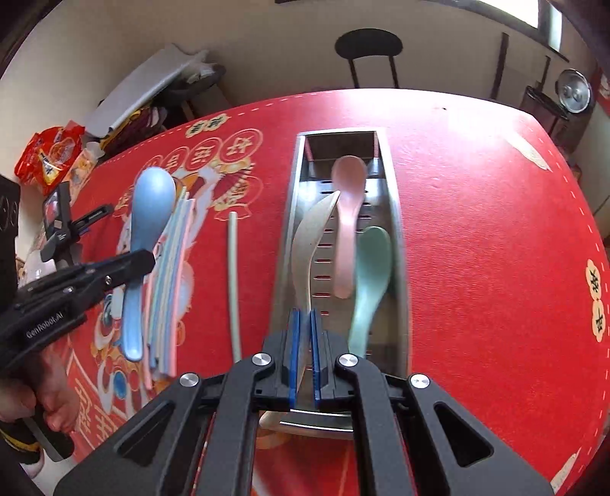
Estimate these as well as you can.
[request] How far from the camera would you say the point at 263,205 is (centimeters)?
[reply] Roughly 26.7 cm from the viewpoint.
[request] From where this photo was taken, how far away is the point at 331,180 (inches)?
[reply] It's 10.2 in away.
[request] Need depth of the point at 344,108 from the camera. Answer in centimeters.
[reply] 32.3 cm.
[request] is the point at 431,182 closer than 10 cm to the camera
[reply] No.
